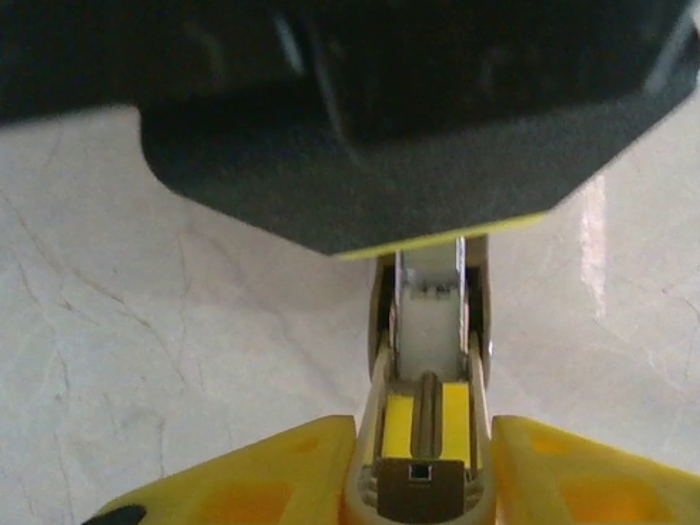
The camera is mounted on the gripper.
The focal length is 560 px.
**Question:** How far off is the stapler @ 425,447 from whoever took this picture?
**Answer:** About 3.6 inches

